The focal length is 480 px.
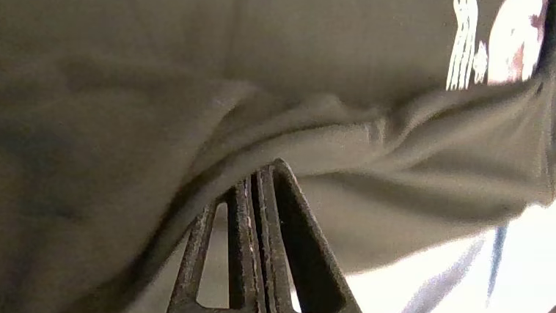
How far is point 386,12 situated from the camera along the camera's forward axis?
223 mm

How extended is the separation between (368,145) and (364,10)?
2.21 inches

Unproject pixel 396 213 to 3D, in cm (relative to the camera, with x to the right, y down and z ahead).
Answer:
(5.5, 2.8, 24.1)

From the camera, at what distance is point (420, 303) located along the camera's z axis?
1.046ft

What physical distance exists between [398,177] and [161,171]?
0.137 meters

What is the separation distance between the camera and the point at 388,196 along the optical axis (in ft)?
0.764

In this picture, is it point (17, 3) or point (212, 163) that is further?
point (212, 163)

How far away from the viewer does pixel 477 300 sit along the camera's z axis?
1.359 feet

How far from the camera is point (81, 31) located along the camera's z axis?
0.119 metres

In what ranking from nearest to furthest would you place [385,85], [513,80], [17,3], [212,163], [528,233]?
[17,3]
[212,163]
[385,85]
[513,80]
[528,233]

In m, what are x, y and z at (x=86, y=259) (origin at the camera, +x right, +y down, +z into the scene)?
(-0.052, 0.028, 0.122)

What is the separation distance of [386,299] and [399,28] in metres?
0.147

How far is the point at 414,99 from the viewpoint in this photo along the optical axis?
249mm

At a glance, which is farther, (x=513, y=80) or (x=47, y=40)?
(x=513, y=80)

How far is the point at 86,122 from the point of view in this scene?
0.395 feet

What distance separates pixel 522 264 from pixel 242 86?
42.9 centimetres

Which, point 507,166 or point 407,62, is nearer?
point 407,62

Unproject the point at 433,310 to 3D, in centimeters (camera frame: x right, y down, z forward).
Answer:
(10.3, 10.5, 33.8)

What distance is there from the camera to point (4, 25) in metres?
0.106

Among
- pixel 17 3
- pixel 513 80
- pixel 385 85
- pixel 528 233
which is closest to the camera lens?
pixel 17 3

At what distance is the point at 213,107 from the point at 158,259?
0.158ft

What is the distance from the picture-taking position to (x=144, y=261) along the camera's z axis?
0.432 ft

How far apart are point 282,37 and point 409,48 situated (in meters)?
0.091
